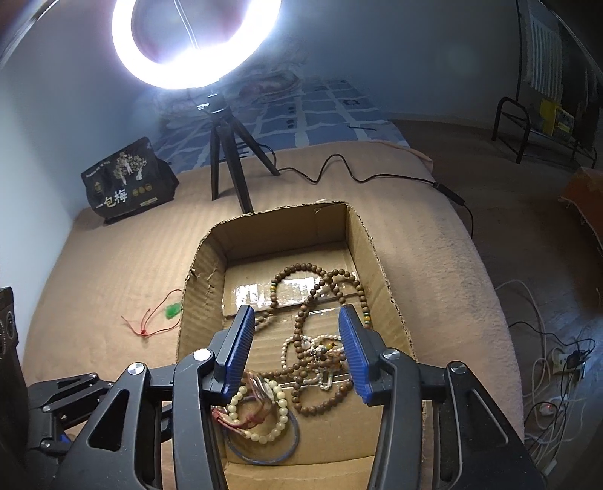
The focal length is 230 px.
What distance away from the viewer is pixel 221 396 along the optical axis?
6.3 cm

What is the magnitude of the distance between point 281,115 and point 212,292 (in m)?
0.70

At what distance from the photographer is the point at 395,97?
1213 millimetres

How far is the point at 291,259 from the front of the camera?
0.28 m

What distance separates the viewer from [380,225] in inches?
11.77

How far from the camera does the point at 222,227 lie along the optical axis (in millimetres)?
253

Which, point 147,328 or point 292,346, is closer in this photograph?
point 292,346

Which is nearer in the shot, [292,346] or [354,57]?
[292,346]

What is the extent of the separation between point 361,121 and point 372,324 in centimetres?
59.9

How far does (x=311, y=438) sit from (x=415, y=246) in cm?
24.6

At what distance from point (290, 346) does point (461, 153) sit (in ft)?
4.50

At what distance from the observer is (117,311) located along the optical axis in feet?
0.90

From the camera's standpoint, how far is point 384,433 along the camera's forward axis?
1.79 inches

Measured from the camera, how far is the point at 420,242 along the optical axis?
27.1cm

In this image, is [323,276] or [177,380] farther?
[323,276]

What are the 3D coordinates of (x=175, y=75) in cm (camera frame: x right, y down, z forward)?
(-16.6, -24.0, 21.7)

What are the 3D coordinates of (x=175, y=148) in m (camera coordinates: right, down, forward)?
(-0.446, -0.376, 0.711)

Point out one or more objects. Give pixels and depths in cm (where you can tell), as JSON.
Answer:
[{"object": "pendant", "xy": [172, 311], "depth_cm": 26.2}, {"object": "necklace", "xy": [302, 373]}, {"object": "box", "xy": [377, 256]}, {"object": "tripod", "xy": [233, 162], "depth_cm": 31.0}]
